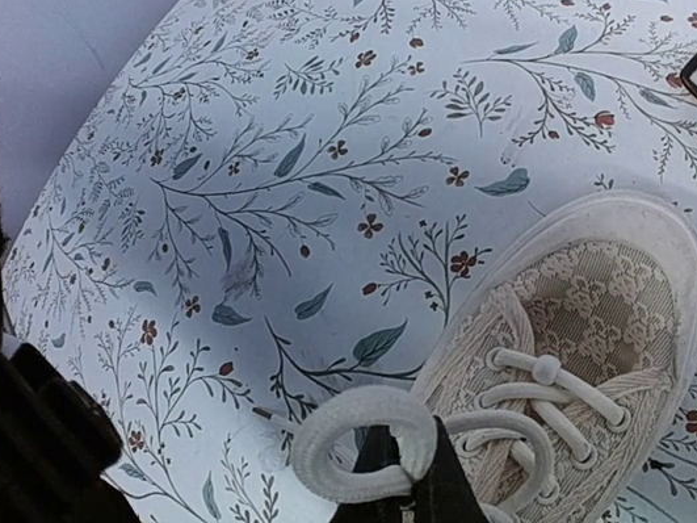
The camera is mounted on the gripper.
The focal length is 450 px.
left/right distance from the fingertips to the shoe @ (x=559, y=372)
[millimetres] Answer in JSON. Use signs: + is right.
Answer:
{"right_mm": 48}
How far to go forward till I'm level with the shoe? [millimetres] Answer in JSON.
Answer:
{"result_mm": 31}
